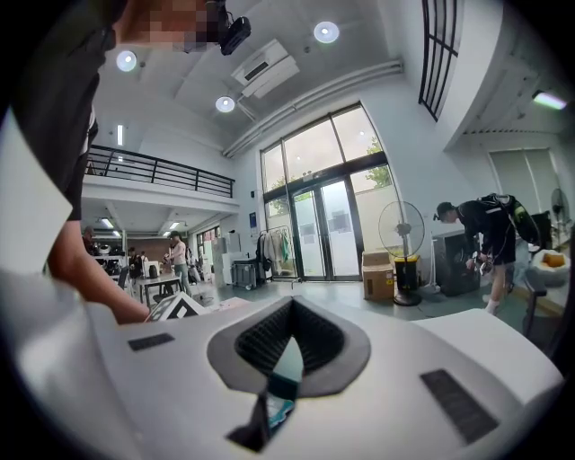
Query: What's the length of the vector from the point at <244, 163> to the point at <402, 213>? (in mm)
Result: About 4886 mm, straight-line.
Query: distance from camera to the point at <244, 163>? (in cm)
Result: Approximately 453.8 cm.
